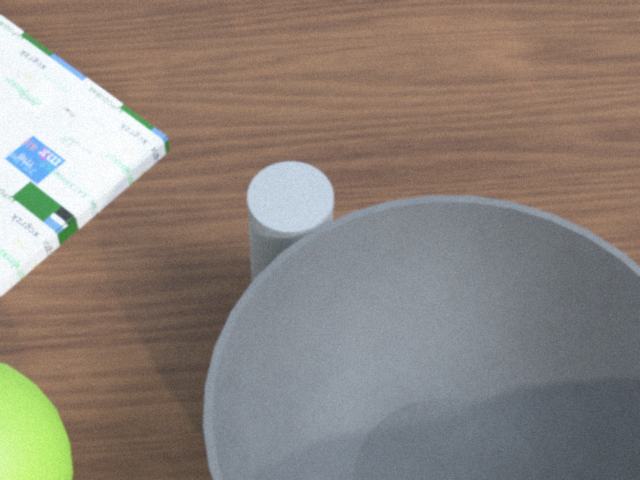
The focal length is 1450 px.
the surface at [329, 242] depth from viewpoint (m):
0.522
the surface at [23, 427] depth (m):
0.474
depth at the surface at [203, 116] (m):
0.628
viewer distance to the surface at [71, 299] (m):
0.577
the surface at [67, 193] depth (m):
0.594
